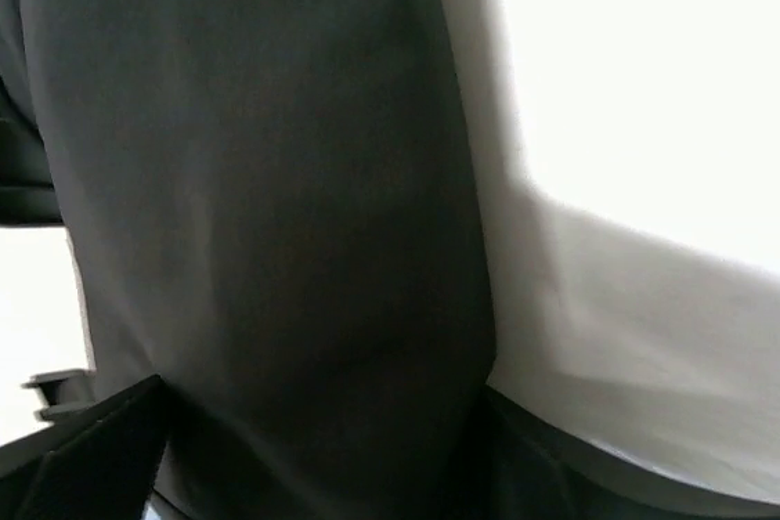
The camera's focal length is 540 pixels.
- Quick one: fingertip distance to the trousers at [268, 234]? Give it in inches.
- About 2.3 in
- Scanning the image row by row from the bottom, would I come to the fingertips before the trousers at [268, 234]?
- Yes
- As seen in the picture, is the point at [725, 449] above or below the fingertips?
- Below
